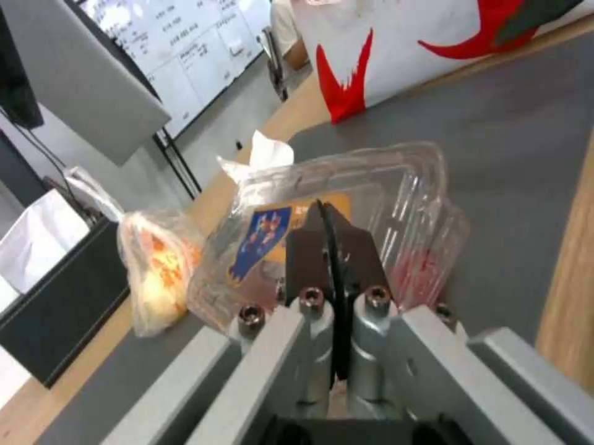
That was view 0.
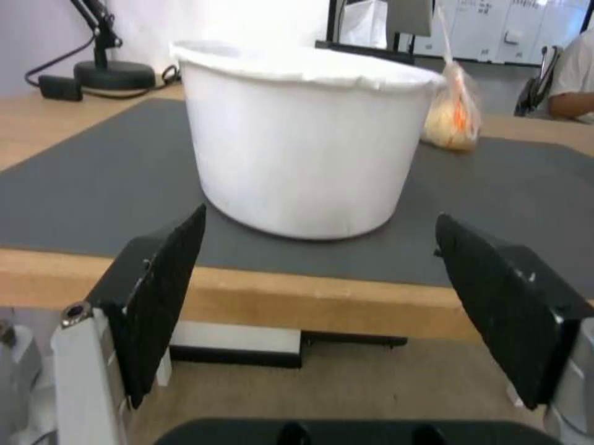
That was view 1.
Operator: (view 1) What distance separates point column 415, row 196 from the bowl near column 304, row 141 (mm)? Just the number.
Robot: 172
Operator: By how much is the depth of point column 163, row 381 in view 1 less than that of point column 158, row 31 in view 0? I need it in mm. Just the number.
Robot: 1498
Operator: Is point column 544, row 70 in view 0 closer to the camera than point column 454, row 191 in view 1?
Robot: yes
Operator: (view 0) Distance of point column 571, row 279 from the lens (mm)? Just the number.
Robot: 122
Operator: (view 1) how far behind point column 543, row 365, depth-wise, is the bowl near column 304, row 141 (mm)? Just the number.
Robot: 104
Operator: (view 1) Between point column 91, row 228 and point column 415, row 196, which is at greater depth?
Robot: point column 415, row 196
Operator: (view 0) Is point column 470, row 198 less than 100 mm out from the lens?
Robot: no
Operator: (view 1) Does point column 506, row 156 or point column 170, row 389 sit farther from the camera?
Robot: point column 170, row 389
